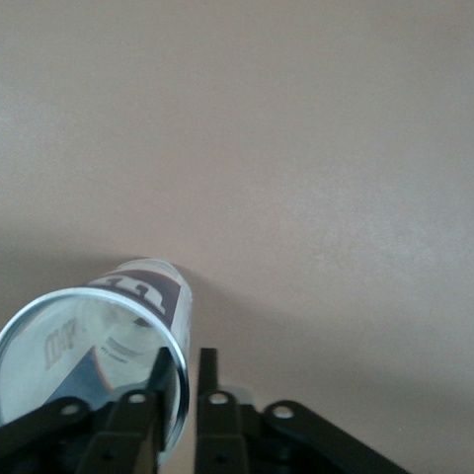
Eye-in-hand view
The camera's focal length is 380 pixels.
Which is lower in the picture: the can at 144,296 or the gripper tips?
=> the gripper tips
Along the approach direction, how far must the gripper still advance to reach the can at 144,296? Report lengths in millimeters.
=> 15
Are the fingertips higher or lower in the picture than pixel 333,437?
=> higher
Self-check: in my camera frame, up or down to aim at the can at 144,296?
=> up
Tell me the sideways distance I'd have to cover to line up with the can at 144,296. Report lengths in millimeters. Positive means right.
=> -20
